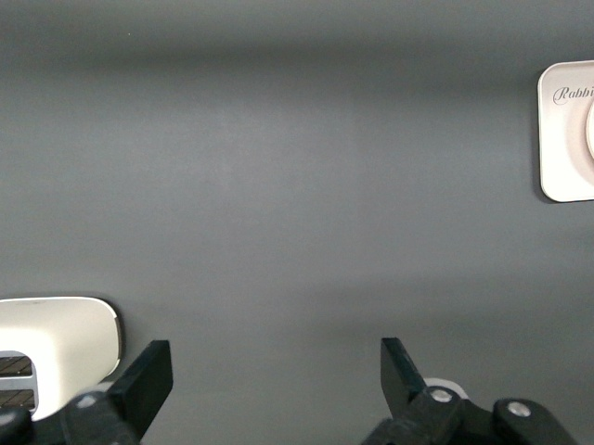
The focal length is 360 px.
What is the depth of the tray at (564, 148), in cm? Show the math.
Physical size ~ 22.5 cm
Edge pixels: (565, 62), (565, 202)
Apparent size = 202 - 62 = 140 px
Depth = focal length * physical size / apparent size = 360 * 22.5 / 140 = 57.9 cm
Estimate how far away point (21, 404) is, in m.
0.441
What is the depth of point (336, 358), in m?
0.599
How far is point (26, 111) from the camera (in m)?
0.564
